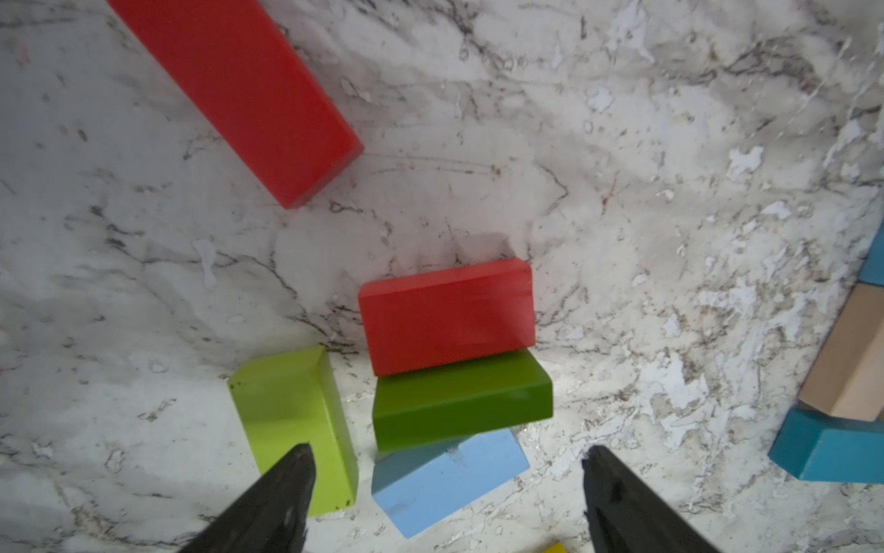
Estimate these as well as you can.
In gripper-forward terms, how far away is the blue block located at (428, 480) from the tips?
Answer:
0.016 m
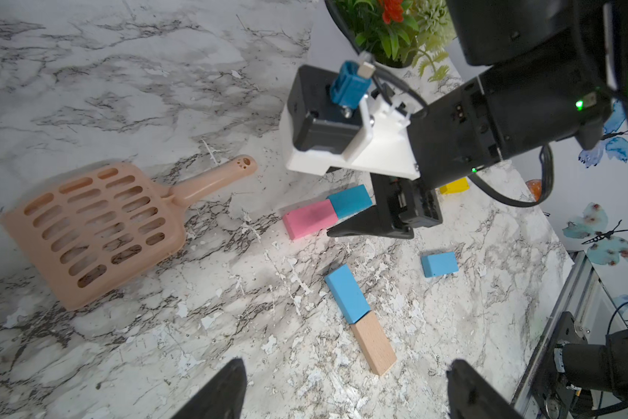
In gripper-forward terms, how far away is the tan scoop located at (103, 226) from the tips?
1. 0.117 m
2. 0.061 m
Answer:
1
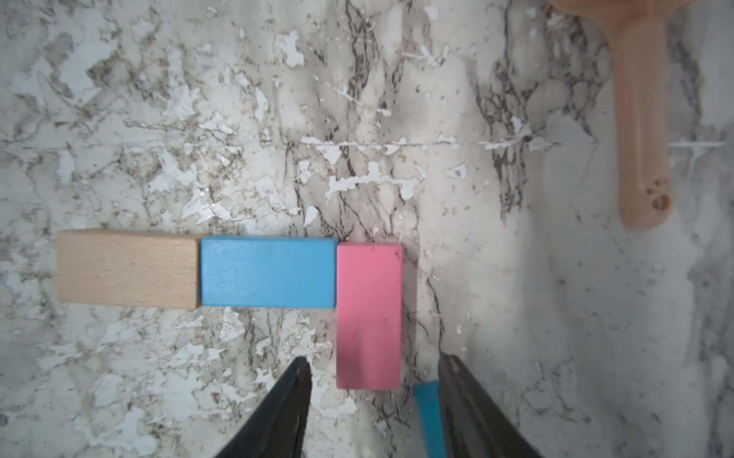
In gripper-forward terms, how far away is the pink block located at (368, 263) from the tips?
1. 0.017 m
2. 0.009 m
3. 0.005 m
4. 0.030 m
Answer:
4
